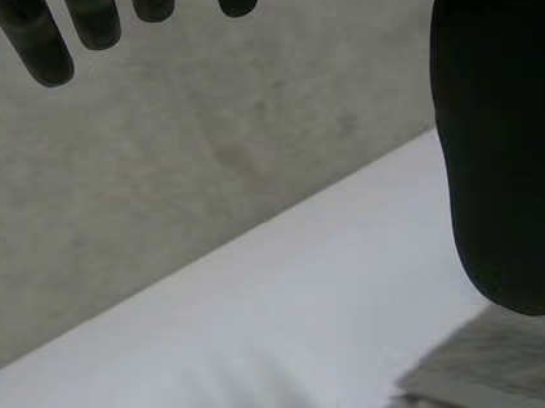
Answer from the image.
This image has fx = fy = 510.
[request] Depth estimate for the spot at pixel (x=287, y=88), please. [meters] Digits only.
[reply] 0.722
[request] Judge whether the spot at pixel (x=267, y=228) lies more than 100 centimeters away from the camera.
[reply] No
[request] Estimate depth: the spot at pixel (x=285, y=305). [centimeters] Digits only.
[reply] 55.4
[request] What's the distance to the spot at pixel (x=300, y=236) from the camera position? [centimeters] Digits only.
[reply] 66.5
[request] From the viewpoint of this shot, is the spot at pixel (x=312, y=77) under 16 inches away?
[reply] No
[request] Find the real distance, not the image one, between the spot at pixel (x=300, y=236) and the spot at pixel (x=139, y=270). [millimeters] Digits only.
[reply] 224
